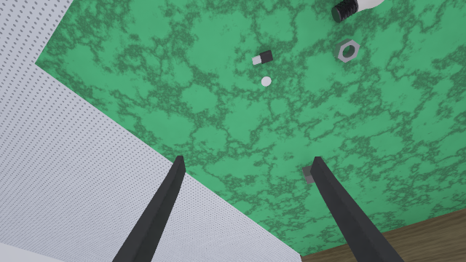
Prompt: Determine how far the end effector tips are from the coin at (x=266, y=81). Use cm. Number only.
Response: 25

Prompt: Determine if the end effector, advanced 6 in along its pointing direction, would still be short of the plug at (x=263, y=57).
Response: yes

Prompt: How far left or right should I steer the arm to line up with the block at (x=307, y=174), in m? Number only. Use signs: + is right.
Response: 0.18

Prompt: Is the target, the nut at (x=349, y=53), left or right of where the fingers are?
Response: right

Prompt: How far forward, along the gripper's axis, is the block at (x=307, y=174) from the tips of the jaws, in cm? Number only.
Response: 23

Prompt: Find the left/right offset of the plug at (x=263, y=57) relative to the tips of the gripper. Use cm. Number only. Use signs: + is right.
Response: 4

